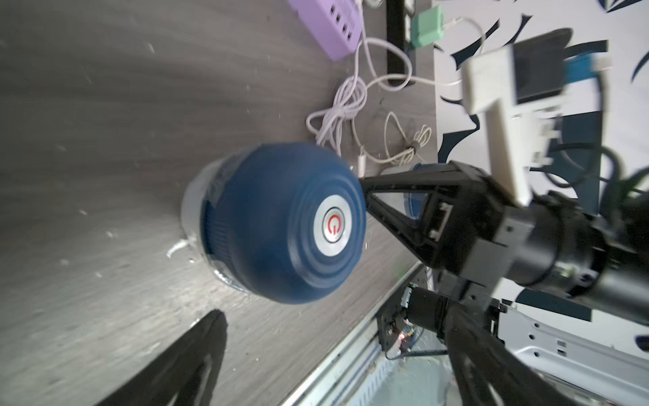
range to pixel 491,140: 14.6 centimetres.
range to pixel 503,200: 13.3 centimetres.
range to pixel 479,44: 55.4 centimetres.
range to pixel 207,65: 17.5 centimetres.
